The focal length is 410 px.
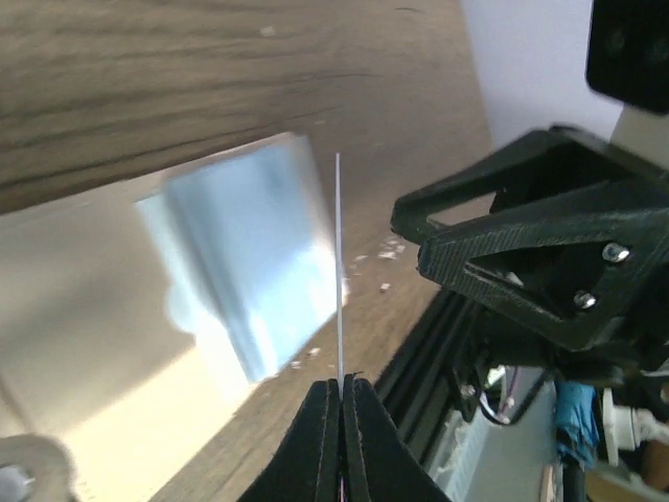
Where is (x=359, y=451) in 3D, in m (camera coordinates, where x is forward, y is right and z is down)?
(0.061, 0.003, 0.029)

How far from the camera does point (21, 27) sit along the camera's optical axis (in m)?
0.131

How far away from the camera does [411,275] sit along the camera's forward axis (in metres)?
0.338

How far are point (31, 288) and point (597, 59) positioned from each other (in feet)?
0.692

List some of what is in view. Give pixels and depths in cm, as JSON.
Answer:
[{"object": "holder", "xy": [73, 345], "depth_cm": 12.9}, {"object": "light blue card", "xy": [246, 251], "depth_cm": 18.5}]

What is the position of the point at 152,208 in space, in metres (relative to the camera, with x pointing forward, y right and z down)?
(0.154, -0.070, -0.017)

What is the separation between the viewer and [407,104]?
37.0 cm

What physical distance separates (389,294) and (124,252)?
19.9 cm

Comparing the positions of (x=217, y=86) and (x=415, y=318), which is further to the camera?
(x=415, y=318)

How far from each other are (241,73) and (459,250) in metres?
0.146

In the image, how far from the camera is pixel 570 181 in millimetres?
167

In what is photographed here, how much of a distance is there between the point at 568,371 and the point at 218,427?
31.7 cm

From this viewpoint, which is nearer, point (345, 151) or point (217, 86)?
point (217, 86)

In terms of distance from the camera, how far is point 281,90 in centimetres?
23.2

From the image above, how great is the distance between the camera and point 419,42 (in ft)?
1.348

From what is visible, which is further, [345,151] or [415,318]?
[415,318]

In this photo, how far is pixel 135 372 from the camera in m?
0.144

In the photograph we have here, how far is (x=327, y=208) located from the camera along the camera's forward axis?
0.833 feet
